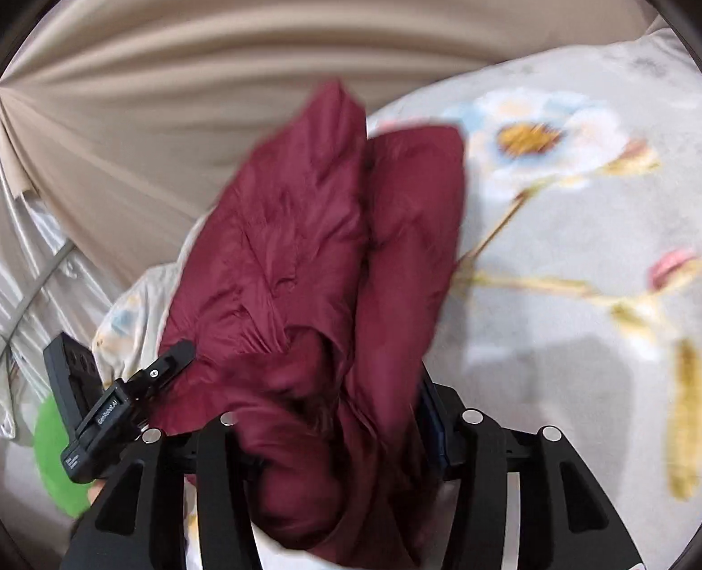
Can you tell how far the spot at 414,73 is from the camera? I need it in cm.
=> Relative to the camera, the spot at 414,73 sits at a depth of 29.3 centimeters.
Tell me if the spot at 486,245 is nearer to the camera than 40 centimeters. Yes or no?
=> Yes.
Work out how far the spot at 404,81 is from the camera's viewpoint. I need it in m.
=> The spot at 404,81 sits 0.306 meters from the camera.
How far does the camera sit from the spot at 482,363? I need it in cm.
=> The distance between the lens and the spot at 482,363 is 13.9 centimeters.
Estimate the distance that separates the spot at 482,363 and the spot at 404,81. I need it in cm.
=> Measured in 3D, the distance from the spot at 482,363 to the spot at 404,81 is 36.7 centimeters.
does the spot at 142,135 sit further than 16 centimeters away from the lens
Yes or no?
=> Yes.
